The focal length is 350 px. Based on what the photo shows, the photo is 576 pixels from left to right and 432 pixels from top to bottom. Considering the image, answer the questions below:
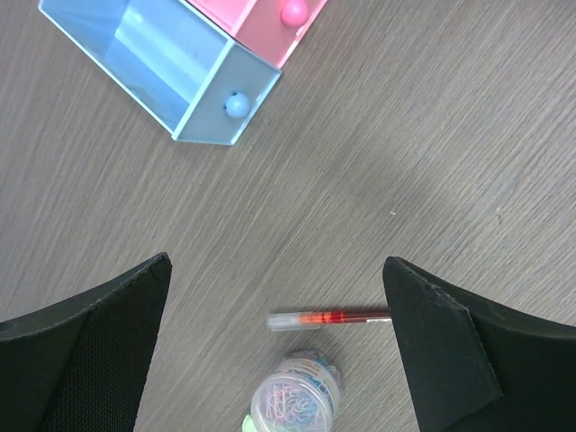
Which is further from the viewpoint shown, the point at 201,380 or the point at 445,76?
the point at 201,380

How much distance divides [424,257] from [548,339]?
0.681ft

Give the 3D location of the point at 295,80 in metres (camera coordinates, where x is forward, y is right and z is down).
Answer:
(0.280, 0.005, -0.109)

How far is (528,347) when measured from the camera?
0.064 meters

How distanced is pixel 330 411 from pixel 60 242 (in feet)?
1.081

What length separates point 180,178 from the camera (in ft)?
1.065

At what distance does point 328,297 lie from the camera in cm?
28.8

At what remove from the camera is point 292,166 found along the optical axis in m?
0.287

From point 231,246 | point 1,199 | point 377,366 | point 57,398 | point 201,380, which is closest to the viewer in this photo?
point 57,398

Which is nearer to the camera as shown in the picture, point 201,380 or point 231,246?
point 231,246

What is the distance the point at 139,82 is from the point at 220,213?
12.3cm

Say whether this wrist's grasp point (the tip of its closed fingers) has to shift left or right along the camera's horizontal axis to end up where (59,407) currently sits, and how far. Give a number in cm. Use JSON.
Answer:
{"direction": "left", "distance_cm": 4.5}

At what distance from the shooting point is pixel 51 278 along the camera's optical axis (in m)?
0.394

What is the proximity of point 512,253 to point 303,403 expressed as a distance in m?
0.182

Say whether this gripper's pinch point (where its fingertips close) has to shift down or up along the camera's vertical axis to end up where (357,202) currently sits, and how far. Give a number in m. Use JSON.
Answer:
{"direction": "up", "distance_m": 0.030}

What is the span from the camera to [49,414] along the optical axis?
0.072 m

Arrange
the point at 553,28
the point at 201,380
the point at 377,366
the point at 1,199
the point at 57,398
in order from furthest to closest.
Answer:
the point at 1,199 > the point at 201,380 > the point at 377,366 > the point at 553,28 > the point at 57,398

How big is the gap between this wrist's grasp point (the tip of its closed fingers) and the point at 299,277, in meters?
0.149

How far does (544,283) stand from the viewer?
0.773ft

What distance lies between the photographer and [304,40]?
0.901 feet

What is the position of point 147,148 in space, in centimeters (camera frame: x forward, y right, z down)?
(33.4, -13.4, -6.6)

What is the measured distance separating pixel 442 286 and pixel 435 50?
20.3 centimetres

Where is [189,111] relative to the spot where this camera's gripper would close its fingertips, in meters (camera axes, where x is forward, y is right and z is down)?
(0.078, -0.061, -0.087)

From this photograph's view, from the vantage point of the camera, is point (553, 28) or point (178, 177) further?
point (178, 177)

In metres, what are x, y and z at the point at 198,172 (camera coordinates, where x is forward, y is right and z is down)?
(0.317, -0.081, -0.041)

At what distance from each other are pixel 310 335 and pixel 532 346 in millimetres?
246

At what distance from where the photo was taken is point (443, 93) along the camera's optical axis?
24.5 centimetres
